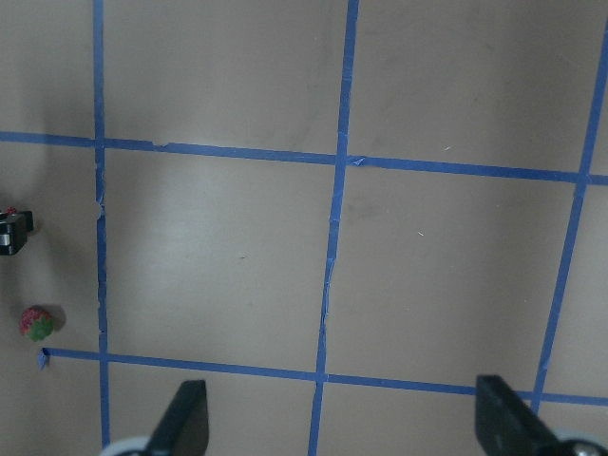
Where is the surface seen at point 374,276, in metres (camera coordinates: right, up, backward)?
(0.072, -0.050, -0.461)

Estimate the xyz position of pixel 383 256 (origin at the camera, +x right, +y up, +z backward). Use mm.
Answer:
(80, -28, -456)

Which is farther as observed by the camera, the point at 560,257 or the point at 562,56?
the point at 560,257

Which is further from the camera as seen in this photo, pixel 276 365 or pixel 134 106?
pixel 276 365

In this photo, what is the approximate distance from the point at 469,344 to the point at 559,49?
0.991 feet

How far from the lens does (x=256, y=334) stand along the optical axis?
18.97 inches

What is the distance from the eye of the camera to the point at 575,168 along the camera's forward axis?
1.403ft

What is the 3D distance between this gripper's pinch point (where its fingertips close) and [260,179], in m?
0.310

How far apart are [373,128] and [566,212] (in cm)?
20.9

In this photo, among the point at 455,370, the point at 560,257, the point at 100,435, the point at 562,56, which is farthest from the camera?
the point at 100,435

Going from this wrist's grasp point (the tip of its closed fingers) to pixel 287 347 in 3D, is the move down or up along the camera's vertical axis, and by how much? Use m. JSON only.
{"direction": "down", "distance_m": 0.071}

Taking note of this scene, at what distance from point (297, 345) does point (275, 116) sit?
0.243m

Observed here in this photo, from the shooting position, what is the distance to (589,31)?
0.401 metres

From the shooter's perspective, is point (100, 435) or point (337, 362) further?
point (100, 435)

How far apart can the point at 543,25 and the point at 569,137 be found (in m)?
0.106

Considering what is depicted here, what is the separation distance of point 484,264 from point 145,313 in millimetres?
364

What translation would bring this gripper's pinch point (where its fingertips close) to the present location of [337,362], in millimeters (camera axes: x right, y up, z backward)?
(23, -88, -323)

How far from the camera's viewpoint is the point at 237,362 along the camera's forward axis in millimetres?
490

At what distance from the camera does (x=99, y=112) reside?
1.438 ft

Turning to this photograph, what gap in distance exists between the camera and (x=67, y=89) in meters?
0.435

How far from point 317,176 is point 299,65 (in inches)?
4.21

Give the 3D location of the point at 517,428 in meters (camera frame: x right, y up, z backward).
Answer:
(0.056, -0.053, -0.116)

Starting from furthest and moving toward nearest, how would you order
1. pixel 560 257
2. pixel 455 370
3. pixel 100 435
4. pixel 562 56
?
pixel 100 435
pixel 455 370
pixel 560 257
pixel 562 56

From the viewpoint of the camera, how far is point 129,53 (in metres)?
0.425

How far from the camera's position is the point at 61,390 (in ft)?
1.672

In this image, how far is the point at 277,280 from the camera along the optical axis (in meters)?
0.467

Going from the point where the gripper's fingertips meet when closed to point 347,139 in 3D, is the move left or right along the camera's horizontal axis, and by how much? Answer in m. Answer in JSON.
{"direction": "right", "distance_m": 0.029}
